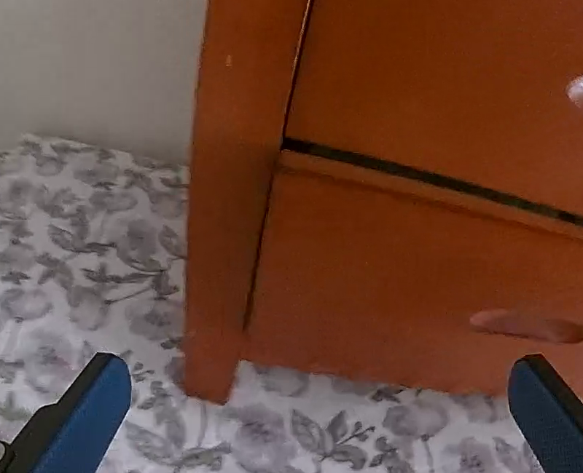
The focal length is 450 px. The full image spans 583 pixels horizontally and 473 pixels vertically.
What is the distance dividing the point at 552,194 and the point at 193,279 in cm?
22.8

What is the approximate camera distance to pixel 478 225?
220mm

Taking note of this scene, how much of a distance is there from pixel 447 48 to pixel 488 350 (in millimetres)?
207

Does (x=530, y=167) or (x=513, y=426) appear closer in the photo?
(x=530, y=167)

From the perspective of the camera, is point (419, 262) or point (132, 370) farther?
point (132, 370)

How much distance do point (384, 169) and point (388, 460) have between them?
0.920 ft

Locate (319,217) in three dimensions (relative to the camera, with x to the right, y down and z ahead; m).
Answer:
(0.014, -0.010, 0.230)

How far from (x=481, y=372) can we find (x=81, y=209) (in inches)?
19.72

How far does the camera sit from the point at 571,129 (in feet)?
0.650

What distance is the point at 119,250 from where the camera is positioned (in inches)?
19.91

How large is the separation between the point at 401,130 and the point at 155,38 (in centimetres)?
48.0

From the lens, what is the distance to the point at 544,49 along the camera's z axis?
0.175 meters

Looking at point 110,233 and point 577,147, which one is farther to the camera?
point 110,233

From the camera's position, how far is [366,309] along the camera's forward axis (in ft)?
0.888

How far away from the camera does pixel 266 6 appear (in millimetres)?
179

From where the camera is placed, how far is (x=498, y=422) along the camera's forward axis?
0.414 meters

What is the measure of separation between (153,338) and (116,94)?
15.42 inches

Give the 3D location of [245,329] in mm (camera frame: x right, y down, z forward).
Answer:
(-32, 64, 304)

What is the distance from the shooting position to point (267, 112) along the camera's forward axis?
21.2 cm

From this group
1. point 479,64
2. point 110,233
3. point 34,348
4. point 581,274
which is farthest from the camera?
point 110,233

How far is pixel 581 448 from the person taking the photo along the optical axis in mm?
69

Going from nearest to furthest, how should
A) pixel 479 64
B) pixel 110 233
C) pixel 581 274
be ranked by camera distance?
pixel 479 64, pixel 581 274, pixel 110 233

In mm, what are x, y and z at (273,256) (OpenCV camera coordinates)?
(-10, 11, 250)
